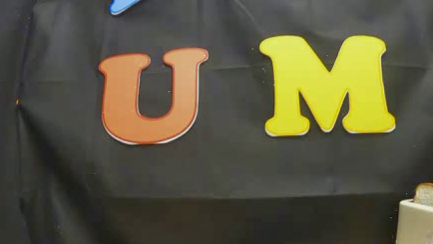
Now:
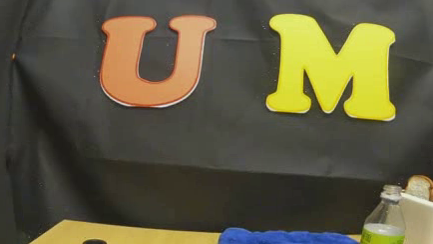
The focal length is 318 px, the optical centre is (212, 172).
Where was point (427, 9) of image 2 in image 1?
[414, 12]
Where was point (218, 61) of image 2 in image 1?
[214, 91]
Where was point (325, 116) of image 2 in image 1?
[325, 135]
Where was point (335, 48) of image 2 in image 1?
[327, 65]
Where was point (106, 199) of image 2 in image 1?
[120, 237]
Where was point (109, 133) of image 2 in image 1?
[116, 172]
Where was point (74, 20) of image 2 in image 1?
[71, 62]
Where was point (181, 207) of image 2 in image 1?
[193, 237]
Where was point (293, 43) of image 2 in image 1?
[285, 65]
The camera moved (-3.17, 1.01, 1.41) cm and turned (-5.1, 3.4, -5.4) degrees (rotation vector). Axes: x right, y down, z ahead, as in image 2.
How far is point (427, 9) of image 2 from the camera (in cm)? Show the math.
In image 1: (414, 12)
Lens distortion: too large to triangulate
Depth ≈ 64.9 cm
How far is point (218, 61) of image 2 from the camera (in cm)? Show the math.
In image 1: (214, 91)
Lens distortion: too large to triangulate
Depth ≈ 74.1 cm
